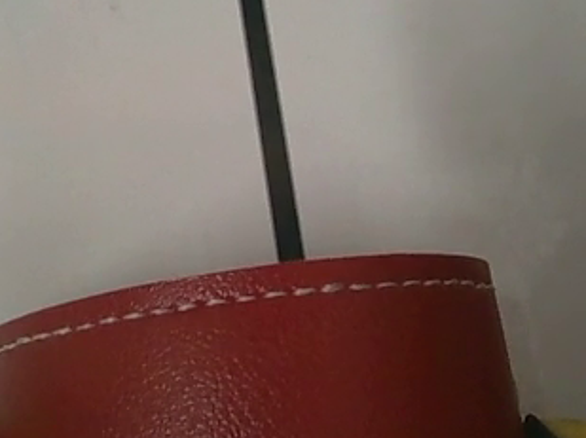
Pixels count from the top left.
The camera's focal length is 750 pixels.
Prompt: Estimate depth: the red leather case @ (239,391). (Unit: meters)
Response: 0.071

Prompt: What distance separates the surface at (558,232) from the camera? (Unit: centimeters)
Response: 11.2

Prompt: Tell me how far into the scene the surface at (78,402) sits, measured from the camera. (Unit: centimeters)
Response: 7.4

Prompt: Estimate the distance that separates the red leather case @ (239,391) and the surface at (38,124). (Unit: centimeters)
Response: 6.0

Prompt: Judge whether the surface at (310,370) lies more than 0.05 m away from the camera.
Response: yes

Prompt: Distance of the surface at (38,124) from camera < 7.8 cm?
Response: no

